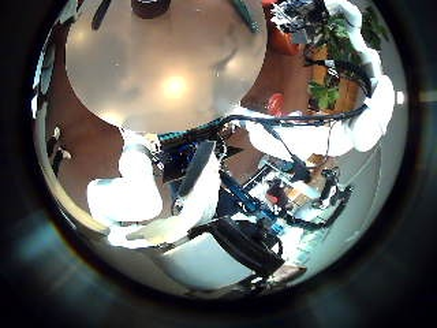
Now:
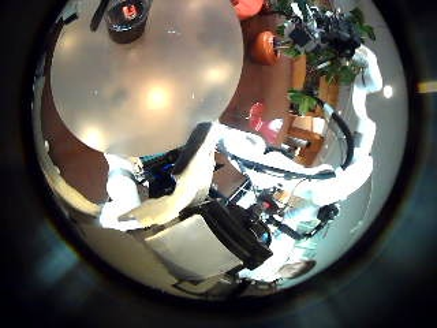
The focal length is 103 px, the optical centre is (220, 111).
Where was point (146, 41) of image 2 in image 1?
[170, 19]
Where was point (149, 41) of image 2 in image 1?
[173, 19]
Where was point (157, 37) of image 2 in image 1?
[180, 16]
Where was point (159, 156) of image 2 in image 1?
[178, 136]
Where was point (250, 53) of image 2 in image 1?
[272, 42]
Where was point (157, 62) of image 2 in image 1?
[181, 39]
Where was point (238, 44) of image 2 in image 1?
[261, 27]
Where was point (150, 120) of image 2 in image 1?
[172, 98]
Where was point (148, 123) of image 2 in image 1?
[169, 100]
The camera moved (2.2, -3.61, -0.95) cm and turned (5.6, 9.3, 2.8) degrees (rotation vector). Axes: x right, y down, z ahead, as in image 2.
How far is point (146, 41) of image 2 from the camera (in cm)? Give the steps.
Same point in image 1: (170, 19)
Lens distortion: too large to triangulate
Depth: about 23.6 cm
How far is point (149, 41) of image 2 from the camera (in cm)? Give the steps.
Same point in image 1: (173, 19)
Lens distortion: too large to triangulate
Depth: about 24.2 cm
